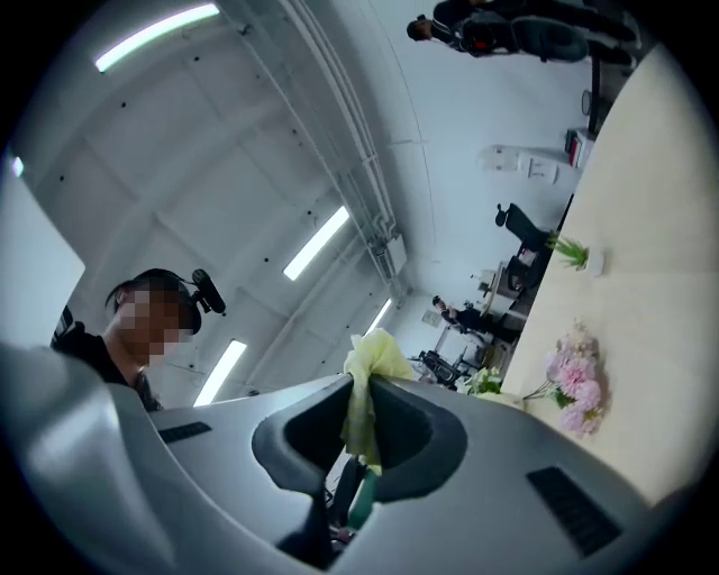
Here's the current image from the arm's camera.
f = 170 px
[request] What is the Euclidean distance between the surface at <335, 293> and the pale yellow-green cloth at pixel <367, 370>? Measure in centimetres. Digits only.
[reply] 380
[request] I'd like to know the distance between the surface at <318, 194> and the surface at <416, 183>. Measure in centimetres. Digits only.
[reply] 181
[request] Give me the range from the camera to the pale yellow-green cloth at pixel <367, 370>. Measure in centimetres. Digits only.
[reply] 11
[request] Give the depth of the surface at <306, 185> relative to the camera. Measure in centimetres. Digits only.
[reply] 265
